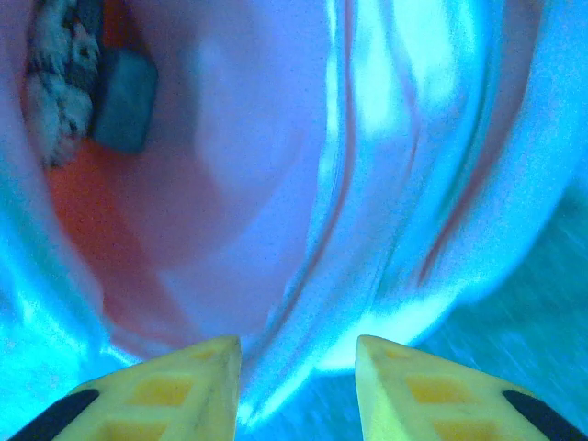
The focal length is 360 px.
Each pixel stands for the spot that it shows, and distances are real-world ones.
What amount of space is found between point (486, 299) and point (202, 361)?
116 mm

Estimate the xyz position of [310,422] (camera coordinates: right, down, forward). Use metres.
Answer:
(0.007, 0.119, 0.208)

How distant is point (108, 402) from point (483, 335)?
13.6cm

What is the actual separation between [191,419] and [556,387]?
0.13m

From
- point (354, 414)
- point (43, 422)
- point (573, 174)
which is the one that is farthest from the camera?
point (354, 414)

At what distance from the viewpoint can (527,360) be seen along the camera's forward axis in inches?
5.20

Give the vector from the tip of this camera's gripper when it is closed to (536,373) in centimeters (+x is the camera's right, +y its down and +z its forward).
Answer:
(8.7, 2.2, 3.7)

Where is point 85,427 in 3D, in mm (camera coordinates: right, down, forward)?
(-32, 32, 54)

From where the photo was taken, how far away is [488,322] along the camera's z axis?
0.465 feet

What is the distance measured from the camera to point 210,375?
2.73 inches

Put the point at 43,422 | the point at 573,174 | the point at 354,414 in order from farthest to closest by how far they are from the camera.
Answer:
the point at 354,414 → the point at 573,174 → the point at 43,422

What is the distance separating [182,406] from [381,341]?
0.155ft

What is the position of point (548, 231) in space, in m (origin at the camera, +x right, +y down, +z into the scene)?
(0.090, 0.005, 0.127)

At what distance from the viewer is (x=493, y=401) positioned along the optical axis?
6.1 cm

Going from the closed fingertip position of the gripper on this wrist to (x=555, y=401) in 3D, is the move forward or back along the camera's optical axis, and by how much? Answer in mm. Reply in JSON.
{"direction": "forward", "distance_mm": 32}

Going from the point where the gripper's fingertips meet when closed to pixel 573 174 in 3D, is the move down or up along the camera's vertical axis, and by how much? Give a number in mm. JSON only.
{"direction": "up", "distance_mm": 50}

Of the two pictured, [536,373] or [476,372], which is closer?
[476,372]

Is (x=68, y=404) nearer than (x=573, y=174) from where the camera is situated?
Yes

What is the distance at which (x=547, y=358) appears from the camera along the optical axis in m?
0.13

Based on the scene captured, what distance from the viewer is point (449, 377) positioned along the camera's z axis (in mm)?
70

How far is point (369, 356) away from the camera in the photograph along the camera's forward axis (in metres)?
0.08

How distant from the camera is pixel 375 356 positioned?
7.7cm

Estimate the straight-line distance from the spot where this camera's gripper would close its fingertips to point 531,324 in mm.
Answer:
94

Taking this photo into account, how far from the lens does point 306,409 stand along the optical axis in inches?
8.25

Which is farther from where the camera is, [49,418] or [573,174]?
[573,174]

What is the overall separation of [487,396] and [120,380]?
0.220 ft

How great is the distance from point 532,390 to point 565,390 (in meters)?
0.01
